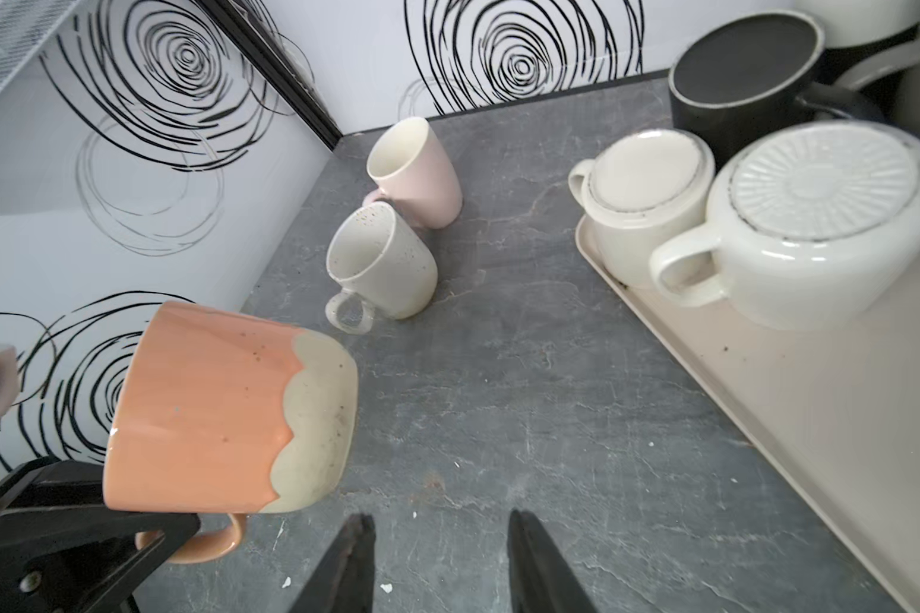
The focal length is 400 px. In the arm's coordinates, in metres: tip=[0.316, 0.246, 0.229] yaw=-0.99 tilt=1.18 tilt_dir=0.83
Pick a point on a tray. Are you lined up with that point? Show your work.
Tray: pixel (808, 420)
Going straight down, the gripper lands at: (620, 584)
Offset right in the picture: about 0.126 m
Offset up in the picture: about 0.069 m
Picture right, in the arm's axes = (cos(yaw), sin(yaw)) = (cos(-0.99), sin(-0.99)) = (0.549, -0.836)
Picture up, in the arm's axes = (-sin(yaw), cos(yaw)) = (0.836, 0.549)
Move = offset right * picture right + offset up * picture up = 0.126 * (0.549, -0.836) + 0.069 * (0.836, 0.549) = (0.127, -0.067) m
New position = tip + move = (0.316, 0.246) + (0.127, -0.067) = (0.443, 0.179) m
Distance to move = sqrt(0.127^2 + (-0.067)^2) = 0.144 m
Lined up (within 0.02 m)? 0.144 >= 0.02, so no
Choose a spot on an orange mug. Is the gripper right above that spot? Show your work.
Orange mug: pixel (227, 420)
Going straight down, the gripper lands at: (620, 584)
Offset right in the picture: about -0.100 m
Offset up in the picture: about 0.048 m
Picture right, in the arm's axes = (cos(yaw), sin(yaw)) = (cos(-0.99), sin(-0.99)) = (0.549, -0.836)
Picture up, in the arm's axes = (-sin(yaw), cos(yaw)) = (0.836, 0.549)
Move = offset right * picture right + offset up * picture up = -0.100 * (0.549, -0.836) + 0.048 * (0.836, 0.549) = (-0.015, 0.110) m
New position = tip + move = (0.316, 0.246) + (-0.015, 0.110) = (0.301, 0.356) m
Distance to move = sqrt((-0.015)^2 + 0.110^2) = 0.111 m
Lined up (within 0.02 m)? 0.111 >= 0.02, so no
